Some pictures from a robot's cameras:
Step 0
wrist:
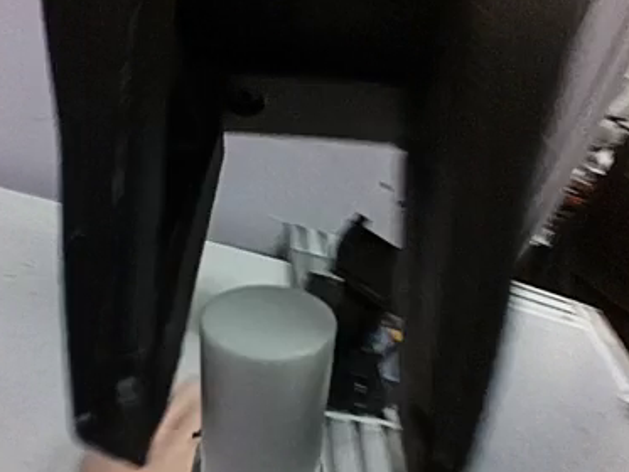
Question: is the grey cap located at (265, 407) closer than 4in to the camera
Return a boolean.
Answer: true

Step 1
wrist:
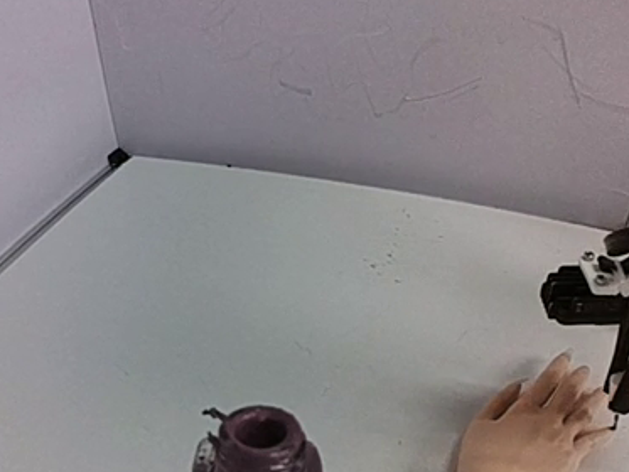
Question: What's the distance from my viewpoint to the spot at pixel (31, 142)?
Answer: approx. 27.2in

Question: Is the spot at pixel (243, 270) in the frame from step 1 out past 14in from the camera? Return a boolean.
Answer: true

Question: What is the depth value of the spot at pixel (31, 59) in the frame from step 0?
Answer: approx. 22.9in

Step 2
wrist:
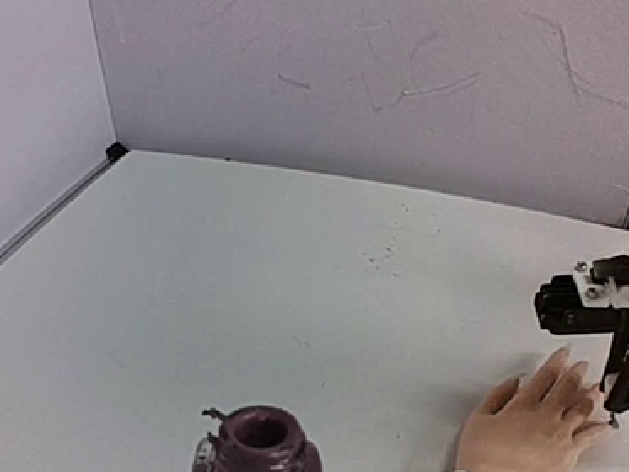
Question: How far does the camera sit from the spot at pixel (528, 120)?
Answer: approx. 25.6in

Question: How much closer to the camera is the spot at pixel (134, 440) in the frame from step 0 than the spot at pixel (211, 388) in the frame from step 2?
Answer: 15.0in

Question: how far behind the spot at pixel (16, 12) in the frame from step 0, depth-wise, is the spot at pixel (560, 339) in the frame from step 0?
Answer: approx. 9.7in

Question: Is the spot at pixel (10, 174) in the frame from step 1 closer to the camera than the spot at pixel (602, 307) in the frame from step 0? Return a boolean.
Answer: true

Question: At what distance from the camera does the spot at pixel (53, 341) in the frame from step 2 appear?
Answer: approx. 19.8in

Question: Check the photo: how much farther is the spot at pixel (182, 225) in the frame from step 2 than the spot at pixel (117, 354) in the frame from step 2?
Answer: approx. 6.6in

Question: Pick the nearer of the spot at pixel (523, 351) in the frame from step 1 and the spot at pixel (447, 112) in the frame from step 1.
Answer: the spot at pixel (523, 351) in the frame from step 1

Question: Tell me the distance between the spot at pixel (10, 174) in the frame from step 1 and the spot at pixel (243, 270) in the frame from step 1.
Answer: approx. 13.4in

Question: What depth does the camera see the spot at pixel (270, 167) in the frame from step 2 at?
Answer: approx. 29.9in

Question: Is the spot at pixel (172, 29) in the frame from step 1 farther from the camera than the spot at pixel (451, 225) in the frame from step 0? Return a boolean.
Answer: true

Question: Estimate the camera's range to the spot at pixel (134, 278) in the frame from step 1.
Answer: approx. 23.1in

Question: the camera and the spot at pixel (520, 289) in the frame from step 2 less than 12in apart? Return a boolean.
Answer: false

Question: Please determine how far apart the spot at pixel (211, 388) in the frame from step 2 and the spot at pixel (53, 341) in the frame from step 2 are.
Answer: approx. 6.8in

